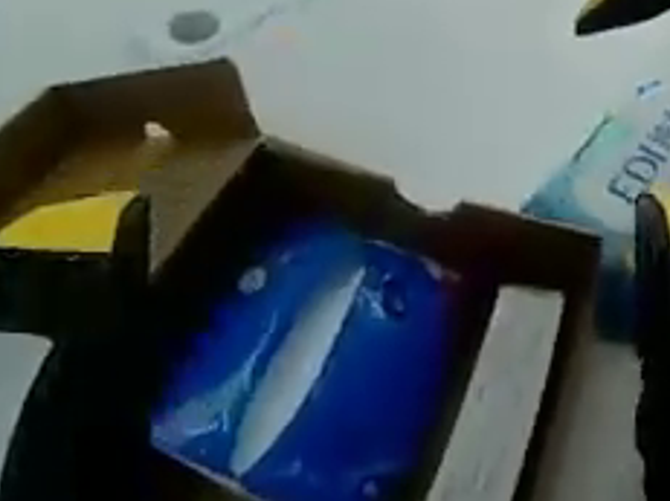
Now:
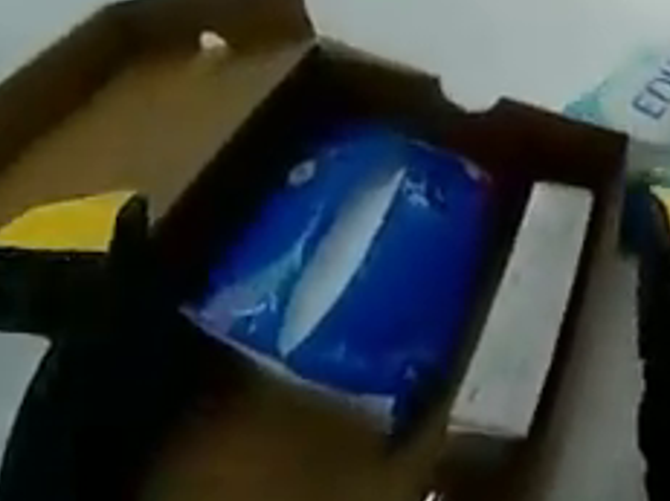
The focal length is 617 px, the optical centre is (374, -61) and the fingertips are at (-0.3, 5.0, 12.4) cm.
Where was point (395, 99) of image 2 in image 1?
[349, 201]
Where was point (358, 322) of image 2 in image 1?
[314, 438]
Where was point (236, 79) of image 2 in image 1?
[183, 174]
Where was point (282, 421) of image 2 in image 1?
out of view
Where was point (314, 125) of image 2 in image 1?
[264, 226]
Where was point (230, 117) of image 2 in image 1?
[171, 227]
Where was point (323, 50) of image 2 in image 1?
[269, 149]
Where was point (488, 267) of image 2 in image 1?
[451, 380]
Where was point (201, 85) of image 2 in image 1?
[148, 177]
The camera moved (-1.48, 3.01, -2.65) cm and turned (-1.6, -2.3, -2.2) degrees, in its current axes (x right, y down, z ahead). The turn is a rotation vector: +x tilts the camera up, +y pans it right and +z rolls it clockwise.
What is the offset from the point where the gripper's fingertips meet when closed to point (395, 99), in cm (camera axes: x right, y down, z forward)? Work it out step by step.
In image 1: (349, 201)
Lens distortion: too large to triangulate
Depth ~ 27.4 cm
Right of the camera ~ 1.0 cm
Down from the camera ~ 7.3 cm
From the fingertips = (right, down, depth) - fingertips = (1.0, 7.3, 27.4) - (-0.3, 5.0, 12.4) = (1.3, 2.3, 15.0) cm
If I closed now, would that point be between the fingertips? no
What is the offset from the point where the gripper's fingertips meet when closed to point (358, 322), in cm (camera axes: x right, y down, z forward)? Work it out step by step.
In image 1: (314, 438)
Lens distortion: too large to triangulate
Depth ~ 19.2 cm
Right of the camera ~ -0.6 cm
Down from the camera ~ 13.9 cm
From the fingertips = (right, down, depth) - fingertips = (-0.6, 13.9, 19.2) - (-0.3, 5.0, 12.4) = (-0.3, 8.9, 6.8) cm
If I closed now, would that point be between the fingertips? no
